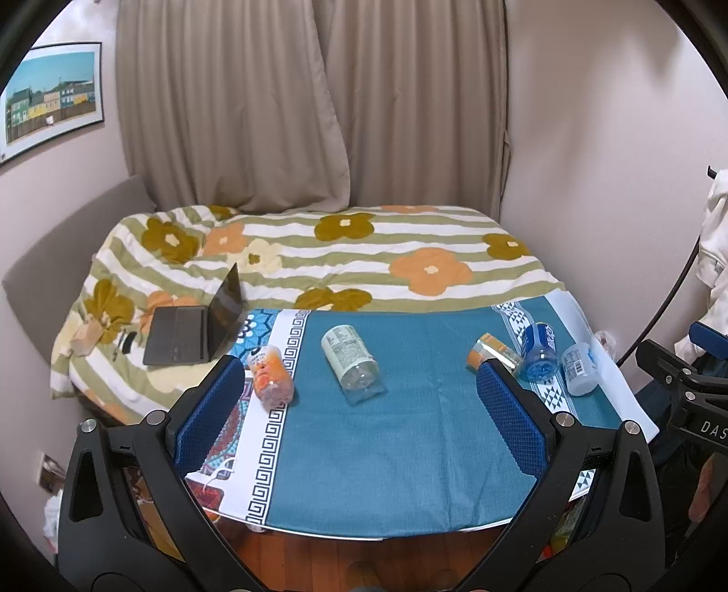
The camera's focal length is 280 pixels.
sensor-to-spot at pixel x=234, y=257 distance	109.5 centimeters
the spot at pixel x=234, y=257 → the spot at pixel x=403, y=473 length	105.1 centimeters
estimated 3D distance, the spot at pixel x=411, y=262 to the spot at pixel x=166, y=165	146.6 centimeters
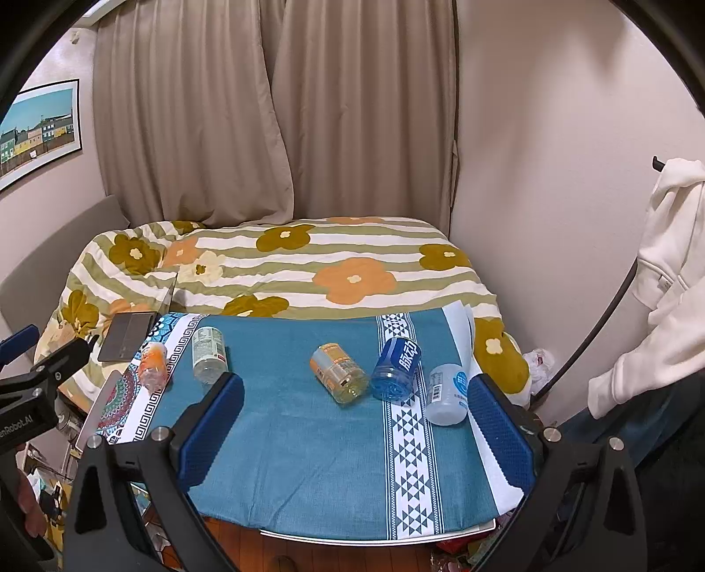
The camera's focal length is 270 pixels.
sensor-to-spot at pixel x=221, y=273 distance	105.5 centimeters
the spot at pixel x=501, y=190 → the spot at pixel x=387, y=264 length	59.7 centimeters
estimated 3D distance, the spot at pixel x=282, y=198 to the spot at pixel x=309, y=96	59.6 centimeters
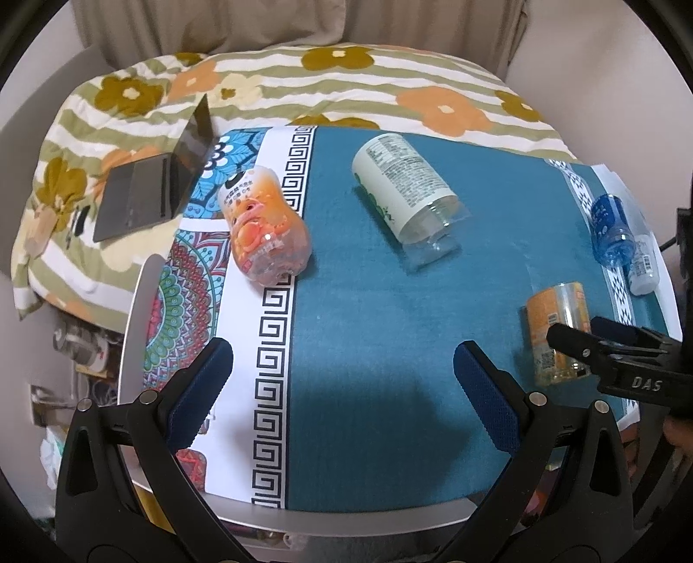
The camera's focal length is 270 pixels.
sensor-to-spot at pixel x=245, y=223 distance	17.6 centimeters
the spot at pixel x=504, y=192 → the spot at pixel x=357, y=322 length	24.0 centimeters
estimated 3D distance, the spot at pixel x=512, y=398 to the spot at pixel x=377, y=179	18.6 centimeters
